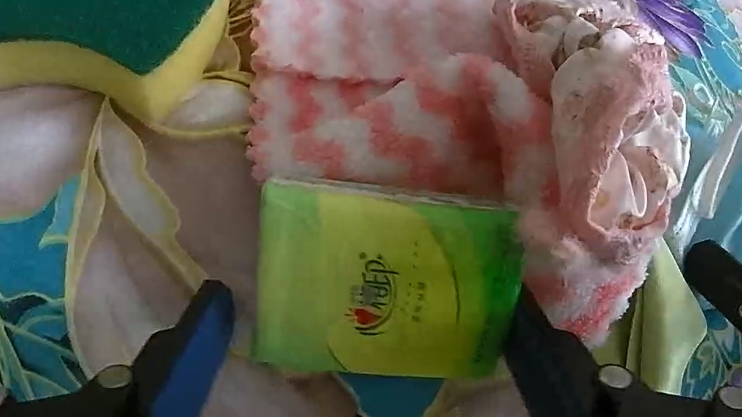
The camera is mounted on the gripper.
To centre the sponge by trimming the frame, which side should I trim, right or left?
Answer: right
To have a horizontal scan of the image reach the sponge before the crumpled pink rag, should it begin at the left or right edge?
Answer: left
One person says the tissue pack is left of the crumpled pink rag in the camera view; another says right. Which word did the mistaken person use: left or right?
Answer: right
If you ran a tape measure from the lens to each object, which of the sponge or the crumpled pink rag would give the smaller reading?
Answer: the crumpled pink rag
